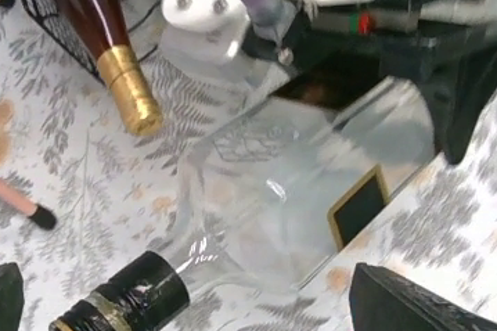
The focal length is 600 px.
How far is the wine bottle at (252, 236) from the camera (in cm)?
26.7
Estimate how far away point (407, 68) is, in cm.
23.3
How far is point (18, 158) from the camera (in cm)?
61.8
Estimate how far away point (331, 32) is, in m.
0.248
